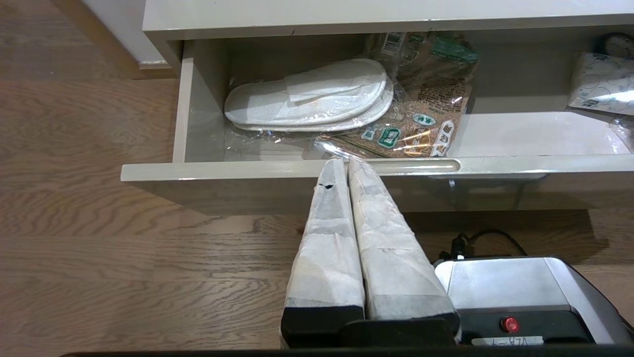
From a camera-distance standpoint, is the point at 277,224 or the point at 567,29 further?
the point at 277,224

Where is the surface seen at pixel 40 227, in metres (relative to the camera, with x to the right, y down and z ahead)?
(-0.821, 0.129, 0.937)

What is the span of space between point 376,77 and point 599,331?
621 millimetres

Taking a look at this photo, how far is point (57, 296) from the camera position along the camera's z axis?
0.888 metres

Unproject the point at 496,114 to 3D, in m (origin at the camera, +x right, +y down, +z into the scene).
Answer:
(0.312, -0.122, 0.562)

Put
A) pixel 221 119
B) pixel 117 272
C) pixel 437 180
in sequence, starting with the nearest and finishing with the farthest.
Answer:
pixel 437 180
pixel 221 119
pixel 117 272

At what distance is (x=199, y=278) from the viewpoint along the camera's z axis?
2.878ft

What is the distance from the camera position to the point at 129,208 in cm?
93.5

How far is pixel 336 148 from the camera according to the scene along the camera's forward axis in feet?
1.603

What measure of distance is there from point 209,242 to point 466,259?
2.154 feet

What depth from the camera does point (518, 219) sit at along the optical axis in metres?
0.891

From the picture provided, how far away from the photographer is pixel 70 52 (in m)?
1.089

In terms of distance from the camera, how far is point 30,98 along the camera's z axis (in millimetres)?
1048

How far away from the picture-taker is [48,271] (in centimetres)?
90.5

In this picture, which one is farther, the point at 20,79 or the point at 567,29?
the point at 20,79

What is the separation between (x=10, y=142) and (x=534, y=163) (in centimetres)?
138.8

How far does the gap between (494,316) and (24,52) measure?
160.4 cm

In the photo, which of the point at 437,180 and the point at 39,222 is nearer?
the point at 437,180

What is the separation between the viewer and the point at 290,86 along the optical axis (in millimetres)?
507

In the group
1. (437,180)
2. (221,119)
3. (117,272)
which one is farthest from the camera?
(117,272)

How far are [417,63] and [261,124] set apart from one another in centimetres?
26.1

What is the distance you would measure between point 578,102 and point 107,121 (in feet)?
3.961

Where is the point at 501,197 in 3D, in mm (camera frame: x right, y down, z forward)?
(228, 17, 400)
